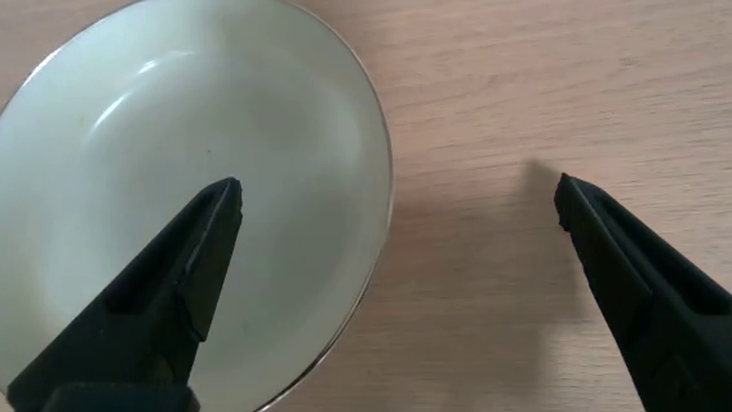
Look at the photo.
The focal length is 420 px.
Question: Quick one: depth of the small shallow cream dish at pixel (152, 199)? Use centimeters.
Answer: 16.7 centimeters or so.

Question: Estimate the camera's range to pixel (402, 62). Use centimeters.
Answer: The camera is 15.9 centimeters from pixel (402, 62).

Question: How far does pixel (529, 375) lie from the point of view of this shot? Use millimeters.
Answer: Roughly 123 millimeters from the viewpoint.

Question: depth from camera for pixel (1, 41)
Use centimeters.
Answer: Roughly 20.5 centimeters.

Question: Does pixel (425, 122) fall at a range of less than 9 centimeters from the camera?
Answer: no

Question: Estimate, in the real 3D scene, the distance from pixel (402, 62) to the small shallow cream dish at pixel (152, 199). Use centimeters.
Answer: Straight line: 11.1 centimeters.

